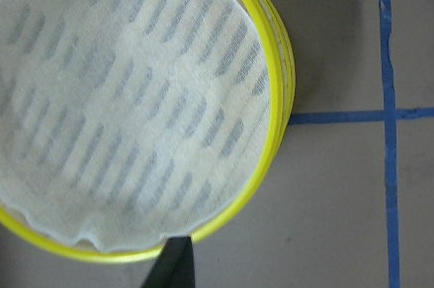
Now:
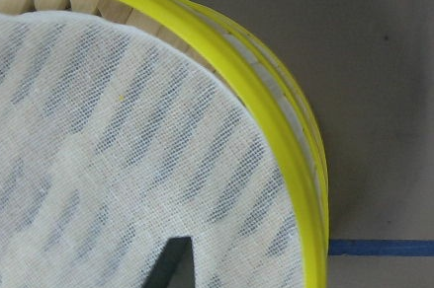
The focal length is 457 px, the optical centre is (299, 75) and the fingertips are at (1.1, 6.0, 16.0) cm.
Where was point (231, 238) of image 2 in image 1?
[230, 84]
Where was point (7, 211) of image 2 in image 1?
[88, 74]
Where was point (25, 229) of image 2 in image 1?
[100, 85]
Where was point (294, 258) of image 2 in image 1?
[268, 95]
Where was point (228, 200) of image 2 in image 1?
[227, 61]
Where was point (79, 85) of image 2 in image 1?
out of view
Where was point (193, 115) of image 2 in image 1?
[203, 8]
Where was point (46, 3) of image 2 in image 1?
out of view
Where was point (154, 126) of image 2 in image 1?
[179, 16]
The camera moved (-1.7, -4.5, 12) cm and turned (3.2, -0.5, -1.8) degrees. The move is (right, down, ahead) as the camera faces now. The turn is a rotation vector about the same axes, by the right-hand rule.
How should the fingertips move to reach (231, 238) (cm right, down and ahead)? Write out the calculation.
Same point in image 1: (230, 84)
Lens distortion: small
Corrected for the turn = (230, 84) rotated by (-3.2, 0.5, 1.8) degrees = (233, 107)
Parallax in y = 107 - 238 = -131 px
Pixels from centre = 107 - 75 = 32 px
Depth = (focal length · move down - pixels from centre · move ahead) / parallax = (457 · (-4.5) - 32 · 12) / (-131) = (-2056.5 - 384) / (-131) = -2440.5 / (-131) = 18.6 cm
Right of the camera = (x - centre x) · depth / focal length = (231 - 299) · 18.6 / 457 = -2.8 cm
Down from the camera = (y - centre y) · depth / focal length = (238 - 75) · 18.6 / 457 = 6.6 cm
Offset = (right, down, depth) - fingertips = (-2.8, 6.6, 18.6) - (1.1, 6.0, 16.0) = (-3.9, 0.6, 2.6) cm
Is that point where the fingertips would close? no
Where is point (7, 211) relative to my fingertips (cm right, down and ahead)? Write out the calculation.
Same point in image 1: (88, 74)
Lens distortion: small
Corrected for the turn = (88, 74) rotated by (-3.2, 0.5, 1.8) degrees = (92, 93)
Parallax in y = 93 - 211 = -118 px
Pixels from centre = 93 - 75 = 18 px
Depth = (focal length · move down - pixels from centre · move ahead) / parallax = (457 · (-4.5) - 18 · 12) / (-118) = (-2056.5 - 216) / (-118) = -2272.5 / (-118) = 19.3 cm
Right of the camera = (x - centre x) · depth / focal length = (7 - 299) · 19.3 / 457 = -12.3 cm
Down from the camera = (y - centre y) · depth / focal length = (211 - 75) · 19.3 / 457 = 5.7 cm
Offset = (right, down, depth) - fingertips = (-12.3, 5.7, 19.3) - (1.1, 6.0, 16.0) = (-13.4, -0.3, 3.3) cm
Is that point where the fingertips would close? no
